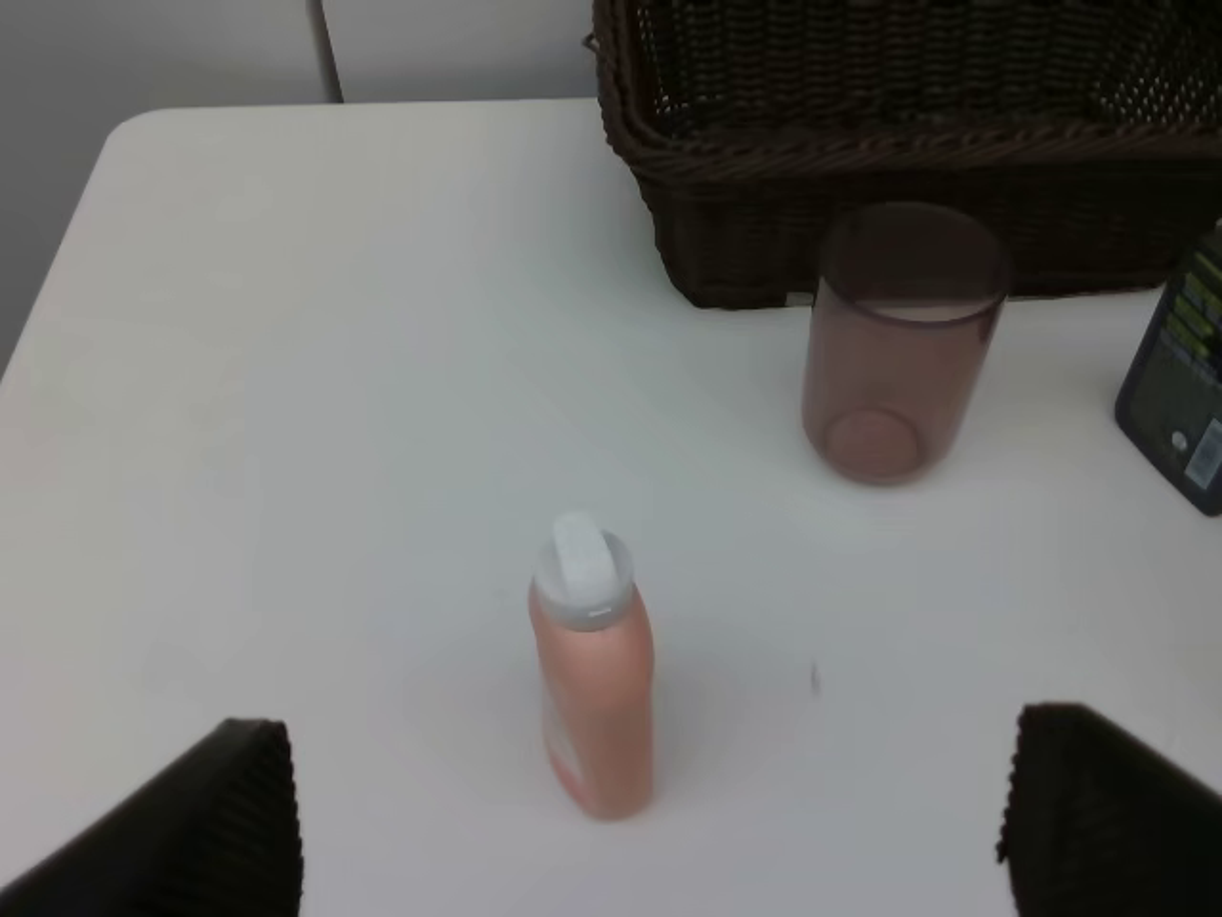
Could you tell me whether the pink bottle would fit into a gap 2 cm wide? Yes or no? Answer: no
